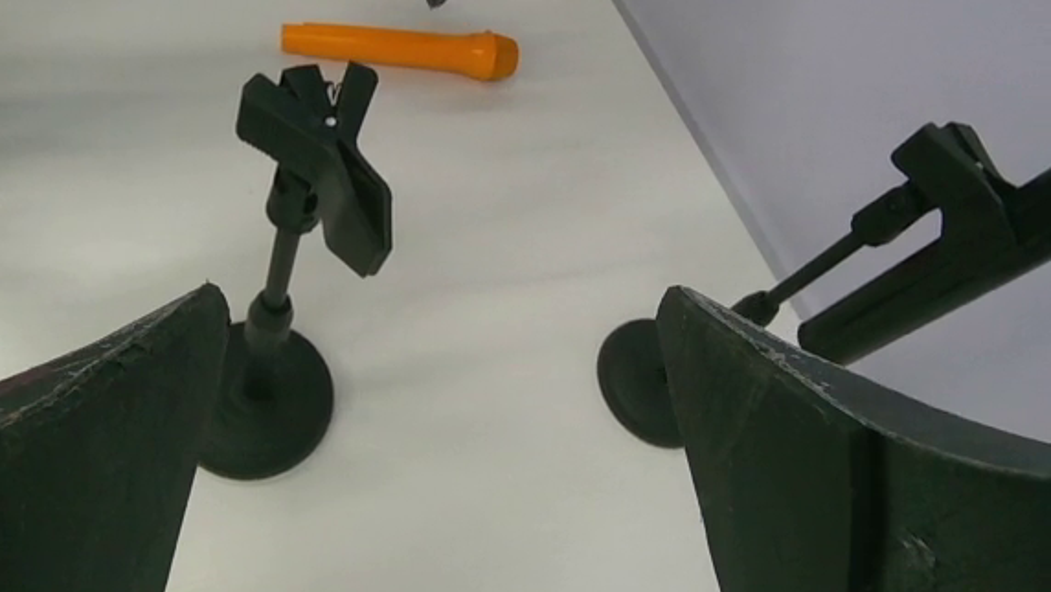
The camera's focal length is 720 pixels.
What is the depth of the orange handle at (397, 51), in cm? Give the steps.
Physical size ≈ 23.0 cm
Opposite edges: (281, 46), (518, 57)
Size in the image = √((518 − 281)² + (57 − 46)²) = 237 px
Distance from the camera = focal length × physical size ÷ size in the image = 720 × 23.0 ÷ 237 = 69.9 cm
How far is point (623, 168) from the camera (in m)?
0.736
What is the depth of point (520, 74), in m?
0.768
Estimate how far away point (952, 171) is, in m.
0.359
